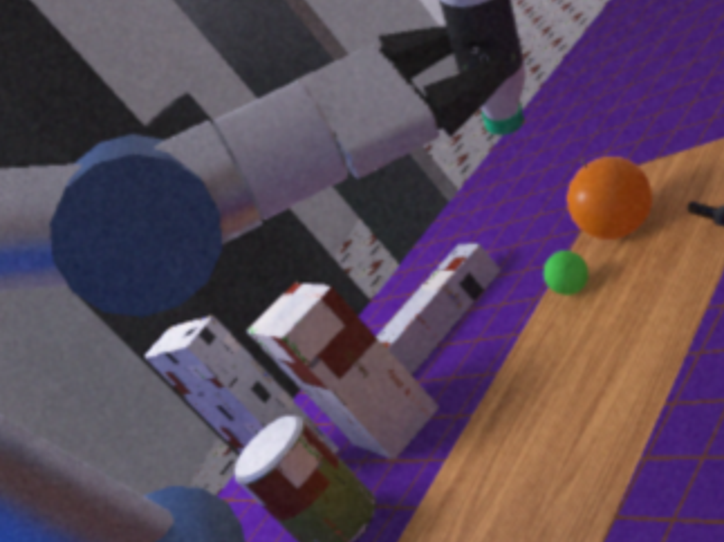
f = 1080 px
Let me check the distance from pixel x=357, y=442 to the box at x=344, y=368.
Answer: ~11.7 cm
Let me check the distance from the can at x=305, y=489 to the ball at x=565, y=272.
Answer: ~30.6 cm
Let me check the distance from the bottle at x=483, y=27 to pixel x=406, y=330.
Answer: ~48.3 cm
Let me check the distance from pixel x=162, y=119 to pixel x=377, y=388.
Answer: ~196.4 cm
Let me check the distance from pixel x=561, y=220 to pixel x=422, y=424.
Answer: ~29.8 cm
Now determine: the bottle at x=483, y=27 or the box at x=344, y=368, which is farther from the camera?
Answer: the box
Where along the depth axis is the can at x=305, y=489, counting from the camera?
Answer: ~93.2 cm
